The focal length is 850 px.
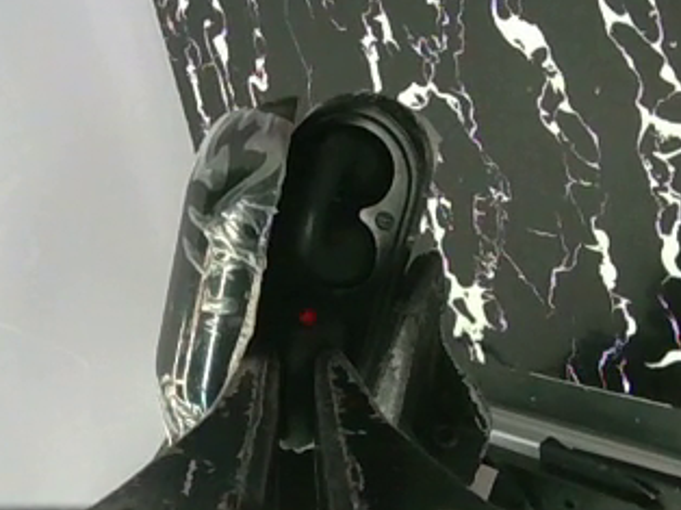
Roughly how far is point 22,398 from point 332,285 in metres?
0.54

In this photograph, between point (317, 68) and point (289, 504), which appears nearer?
point (289, 504)

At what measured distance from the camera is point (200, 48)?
0.58 meters

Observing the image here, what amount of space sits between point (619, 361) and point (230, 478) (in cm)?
34.9

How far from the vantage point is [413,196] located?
0.478ft

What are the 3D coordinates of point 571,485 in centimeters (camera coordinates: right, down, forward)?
(12.1, 12.0, 44.8)

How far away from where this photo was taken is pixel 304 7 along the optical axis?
0.49 metres

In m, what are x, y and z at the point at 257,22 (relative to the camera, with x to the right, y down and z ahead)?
(-0.052, -0.144, 0.526)

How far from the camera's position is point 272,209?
0.14 meters

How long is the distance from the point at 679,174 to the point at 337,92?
0.21 meters

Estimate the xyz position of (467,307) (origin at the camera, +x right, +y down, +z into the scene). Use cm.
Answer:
(7.0, 2.9, 47.4)

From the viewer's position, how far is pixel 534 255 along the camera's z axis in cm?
42.2

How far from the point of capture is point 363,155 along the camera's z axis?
5.75 inches

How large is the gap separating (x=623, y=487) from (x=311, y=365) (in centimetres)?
32.6

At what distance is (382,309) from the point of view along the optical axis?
153mm

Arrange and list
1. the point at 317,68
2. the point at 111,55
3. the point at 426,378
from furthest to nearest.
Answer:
the point at 111,55 → the point at 317,68 → the point at 426,378

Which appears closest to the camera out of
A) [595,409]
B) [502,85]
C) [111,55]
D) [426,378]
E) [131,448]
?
[426,378]

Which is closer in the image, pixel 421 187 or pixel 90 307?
pixel 421 187

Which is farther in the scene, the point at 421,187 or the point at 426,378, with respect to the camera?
the point at 426,378

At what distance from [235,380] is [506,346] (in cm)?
35.0

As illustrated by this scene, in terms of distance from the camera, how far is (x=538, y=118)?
39.0 centimetres

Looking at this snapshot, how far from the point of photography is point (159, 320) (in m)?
0.69

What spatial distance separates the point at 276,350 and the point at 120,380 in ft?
1.83
